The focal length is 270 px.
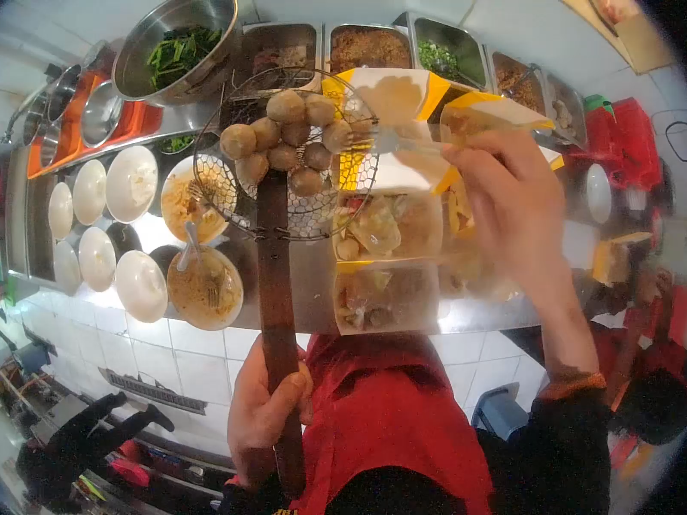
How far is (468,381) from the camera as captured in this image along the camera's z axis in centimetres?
153.3

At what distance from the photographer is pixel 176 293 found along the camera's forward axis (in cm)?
42.9

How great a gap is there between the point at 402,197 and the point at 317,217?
0.20 metres

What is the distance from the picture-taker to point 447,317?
19.08 inches

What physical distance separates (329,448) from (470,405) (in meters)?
1.80

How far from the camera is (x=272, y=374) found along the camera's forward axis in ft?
0.73

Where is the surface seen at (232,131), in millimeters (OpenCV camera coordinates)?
(-97, -113, 201)

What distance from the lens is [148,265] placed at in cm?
46.3

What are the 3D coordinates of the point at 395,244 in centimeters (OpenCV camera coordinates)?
(8.7, -2.2, 44.2)

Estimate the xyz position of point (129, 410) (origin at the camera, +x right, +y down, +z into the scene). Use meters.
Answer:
(-1.660, 1.231, 1.299)

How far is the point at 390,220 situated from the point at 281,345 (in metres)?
0.29

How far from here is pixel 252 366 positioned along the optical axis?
0.714ft

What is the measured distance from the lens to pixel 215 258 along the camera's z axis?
1.447 feet

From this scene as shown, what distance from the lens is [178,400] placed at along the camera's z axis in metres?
1.46

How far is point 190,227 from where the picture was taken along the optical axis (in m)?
0.41
